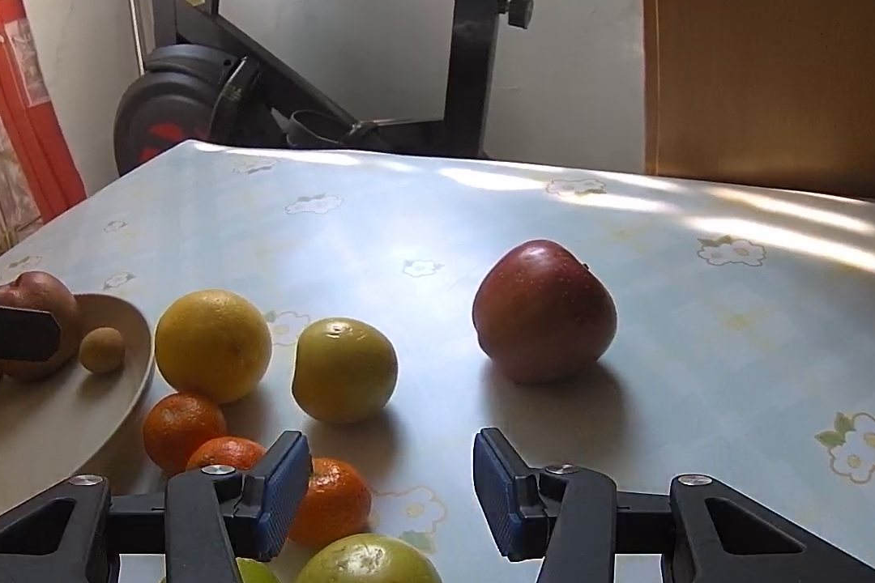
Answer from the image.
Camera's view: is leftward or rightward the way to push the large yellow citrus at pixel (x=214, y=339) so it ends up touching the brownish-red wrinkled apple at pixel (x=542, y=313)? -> rightward
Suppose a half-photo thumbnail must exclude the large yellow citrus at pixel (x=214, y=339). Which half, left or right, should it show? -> right
